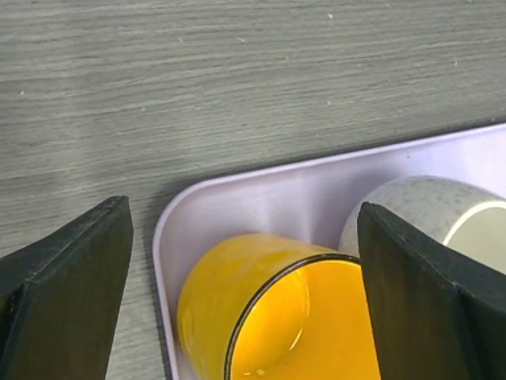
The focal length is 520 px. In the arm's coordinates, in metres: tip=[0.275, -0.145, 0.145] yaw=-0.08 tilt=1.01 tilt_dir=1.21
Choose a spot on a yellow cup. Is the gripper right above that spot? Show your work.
Yellow cup: pixel (272, 308)
Going straight down, the gripper lands at: (145, 198)
Error right in the image: about 0.066 m
Error up in the image: about -0.059 m
Image right, in the arm's axes = (cos(yaw), sin(yaw)) = (cos(-0.08), sin(-0.08)) = (0.997, -0.080)
Image up, in the arm's axes = (-sin(yaw), cos(yaw)) = (0.080, 0.997)
Move = error right * image right + error up * image up = 0.066 * (0.997, -0.080) + (-0.059) * (0.080, 0.997) = (0.061, -0.064) m
New position = tip + move = (0.275, -0.145) + (0.061, -0.064) = (0.336, -0.209) m
Length of the move = sqrt(0.061^2 + (-0.064)^2) = 0.088 m
Lined up (within 0.02 m)? 0.088 >= 0.02, so no
